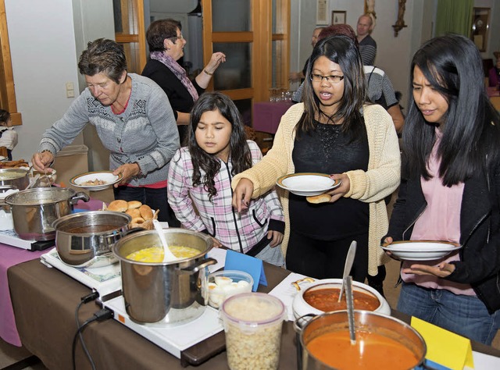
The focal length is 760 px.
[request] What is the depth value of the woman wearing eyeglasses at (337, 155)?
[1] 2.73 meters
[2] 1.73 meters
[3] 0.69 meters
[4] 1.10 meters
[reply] [1] 2.73 meters
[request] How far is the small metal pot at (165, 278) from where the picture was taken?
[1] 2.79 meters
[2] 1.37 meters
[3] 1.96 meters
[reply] [3] 1.96 meters
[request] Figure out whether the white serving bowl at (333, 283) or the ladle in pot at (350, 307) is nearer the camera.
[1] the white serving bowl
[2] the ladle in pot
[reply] [2] the ladle in pot
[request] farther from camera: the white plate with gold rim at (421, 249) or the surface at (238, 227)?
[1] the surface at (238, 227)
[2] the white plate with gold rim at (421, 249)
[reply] [1] the surface at (238, 227)
